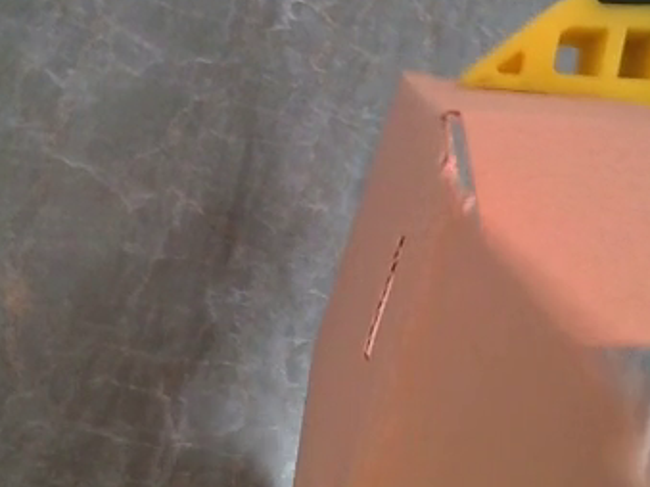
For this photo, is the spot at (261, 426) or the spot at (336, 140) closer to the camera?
spot at (261, 426)

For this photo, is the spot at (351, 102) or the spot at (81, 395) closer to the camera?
spot at (81, 395)

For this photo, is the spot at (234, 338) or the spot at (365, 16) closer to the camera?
spot at (234, 338)

